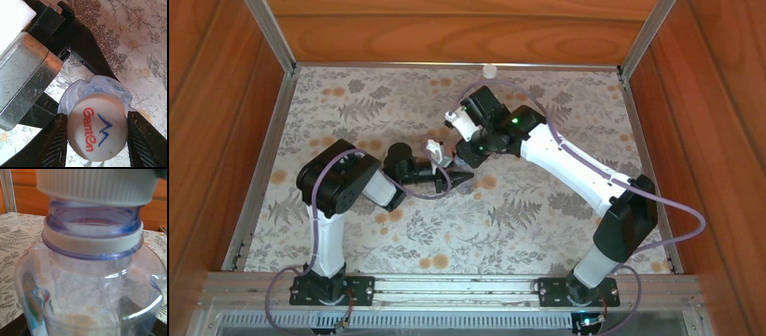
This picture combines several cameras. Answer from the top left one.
A gripper closing on the opaque white cap at [97, 133] needs an opening of about 30 mm.
The camera sees the opaque white cap at [97, 133] at a depth of 91 mm.
